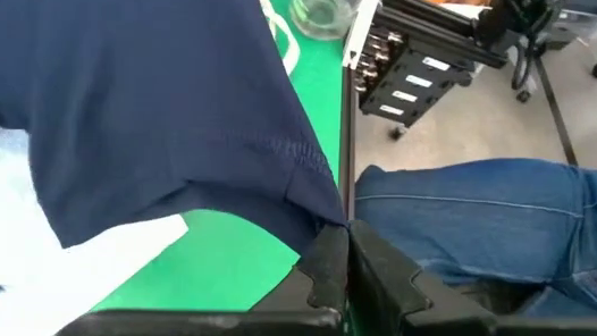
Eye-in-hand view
The actual distance between the surface at (469, 173) and the surface at (546, 77) is close to 2040 millimetres.
The estimated distance from the surface at (593, 262) to the surface at (205, 231) is 567 millimetres.
The distance between the lens and the surface at (546, 77) is 2169 millimetres.
The distance between the lens and the surface at (205, 231) is 325 millimetres.
From the viewpoint of this photo, the surface at (474, 276) is 586 millimetres away.
